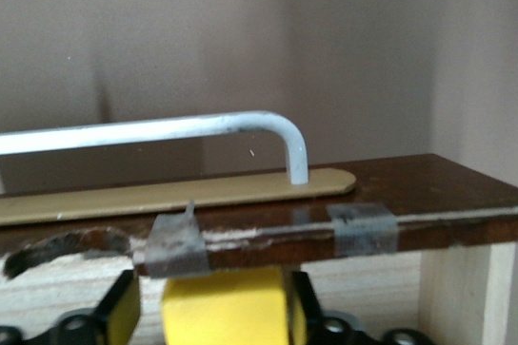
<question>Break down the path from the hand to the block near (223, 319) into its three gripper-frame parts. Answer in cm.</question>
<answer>0.3 centimeters right / 0.5 centimeters down / 1.7 centimeters back</answer>
